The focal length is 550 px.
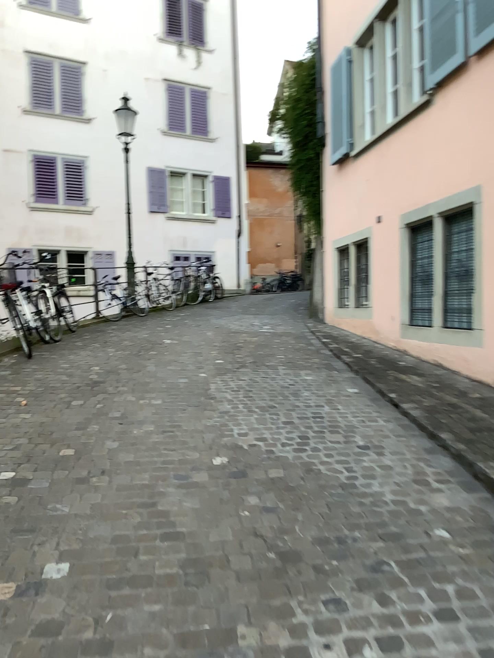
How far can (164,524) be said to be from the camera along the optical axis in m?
2.43

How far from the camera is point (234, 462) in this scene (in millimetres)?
3125

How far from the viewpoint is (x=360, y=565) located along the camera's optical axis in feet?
7.06

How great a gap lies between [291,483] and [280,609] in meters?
0.99

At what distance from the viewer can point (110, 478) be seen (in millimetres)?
2881

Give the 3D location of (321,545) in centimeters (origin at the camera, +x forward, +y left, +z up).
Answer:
(230, -32, -94)

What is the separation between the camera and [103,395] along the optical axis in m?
4.35

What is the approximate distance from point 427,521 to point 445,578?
1.41ft

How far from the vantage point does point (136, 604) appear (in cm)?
191

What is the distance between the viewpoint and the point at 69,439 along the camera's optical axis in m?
3.42

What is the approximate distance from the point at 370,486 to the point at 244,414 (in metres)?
1.34

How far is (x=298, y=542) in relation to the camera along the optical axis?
231 centimetres

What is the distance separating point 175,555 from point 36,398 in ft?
8.21

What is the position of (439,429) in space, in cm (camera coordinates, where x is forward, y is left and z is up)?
(358, -127, -70)

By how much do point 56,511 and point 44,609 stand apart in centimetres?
70

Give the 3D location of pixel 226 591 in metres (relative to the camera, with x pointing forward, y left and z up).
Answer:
(1.99, 0.07, -0.98)

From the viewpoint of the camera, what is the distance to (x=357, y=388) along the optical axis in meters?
4.77
